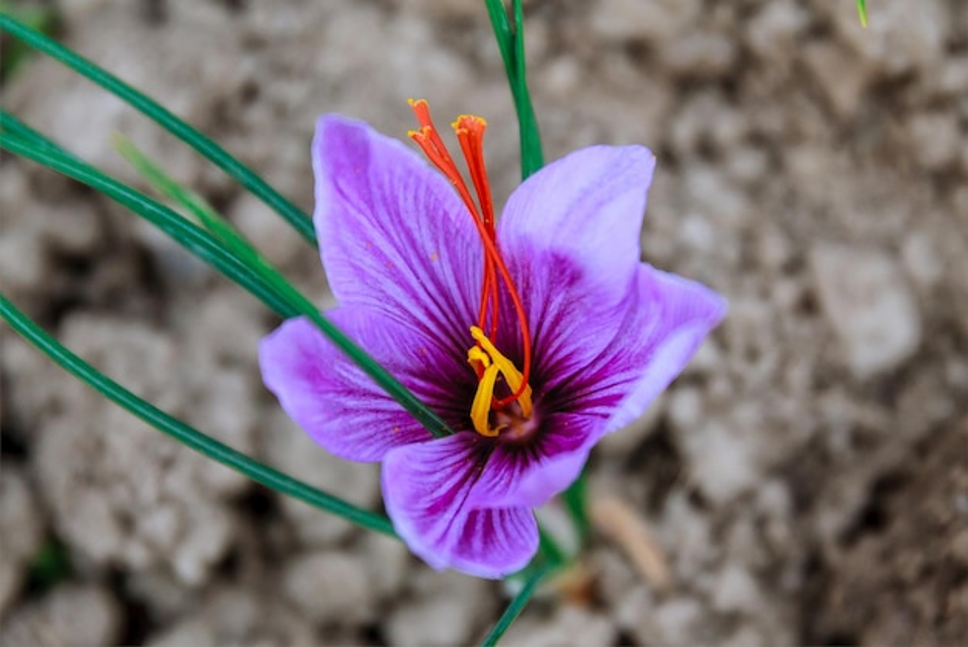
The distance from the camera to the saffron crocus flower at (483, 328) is 8.6 inches.
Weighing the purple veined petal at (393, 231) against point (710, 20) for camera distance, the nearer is the purple veined petal at (393, 231).
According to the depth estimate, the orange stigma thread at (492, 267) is 8.2 inches from the camera.
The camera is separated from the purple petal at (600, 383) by 8.3 inches.
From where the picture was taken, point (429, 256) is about 8.5 inches away.
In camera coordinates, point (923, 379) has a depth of 11.9 inches.
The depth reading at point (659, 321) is 7.7 inches.
